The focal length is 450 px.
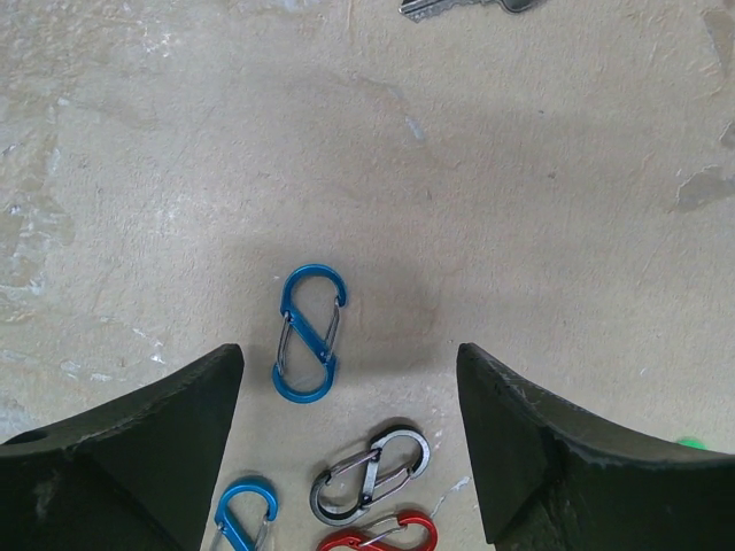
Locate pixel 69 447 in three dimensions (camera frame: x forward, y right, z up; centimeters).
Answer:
(6.7, -4.6, -2.5)

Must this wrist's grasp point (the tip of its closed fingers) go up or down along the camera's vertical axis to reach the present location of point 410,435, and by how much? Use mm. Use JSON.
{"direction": "down", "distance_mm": 36}

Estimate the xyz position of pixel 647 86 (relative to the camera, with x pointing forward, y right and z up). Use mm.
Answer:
(161, 100, 70)

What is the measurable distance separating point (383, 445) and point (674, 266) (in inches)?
5.30

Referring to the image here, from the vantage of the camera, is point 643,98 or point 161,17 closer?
point 161,17

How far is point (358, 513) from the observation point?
17.3cm

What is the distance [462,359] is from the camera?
142 mm

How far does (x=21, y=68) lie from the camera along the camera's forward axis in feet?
0.458

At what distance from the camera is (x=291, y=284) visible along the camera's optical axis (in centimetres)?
15.9

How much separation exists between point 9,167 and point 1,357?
66 mm

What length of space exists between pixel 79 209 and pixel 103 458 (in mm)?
110

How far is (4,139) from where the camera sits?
0.143 meters

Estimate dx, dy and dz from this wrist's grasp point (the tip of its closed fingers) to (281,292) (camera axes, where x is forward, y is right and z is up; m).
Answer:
(0.013, -0.025, 0.020)

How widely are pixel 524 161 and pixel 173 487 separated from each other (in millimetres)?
147

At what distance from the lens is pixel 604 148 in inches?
6.44

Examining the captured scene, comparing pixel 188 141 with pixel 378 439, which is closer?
pixel 188 141

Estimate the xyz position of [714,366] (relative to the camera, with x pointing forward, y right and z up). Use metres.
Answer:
(0.185, 0.143, -0.037)

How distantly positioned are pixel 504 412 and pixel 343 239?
3.35 inches

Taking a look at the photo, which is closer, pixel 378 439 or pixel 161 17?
pixel 161 17

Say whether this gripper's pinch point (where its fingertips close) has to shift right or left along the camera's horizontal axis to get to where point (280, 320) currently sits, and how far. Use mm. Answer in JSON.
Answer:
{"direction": "left", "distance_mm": 25}

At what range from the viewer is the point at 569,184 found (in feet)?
0.540

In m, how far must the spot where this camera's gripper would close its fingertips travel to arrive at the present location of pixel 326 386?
0.025

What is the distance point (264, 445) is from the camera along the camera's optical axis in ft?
0.559

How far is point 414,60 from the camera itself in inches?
5.96

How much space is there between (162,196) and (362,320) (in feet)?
0.268
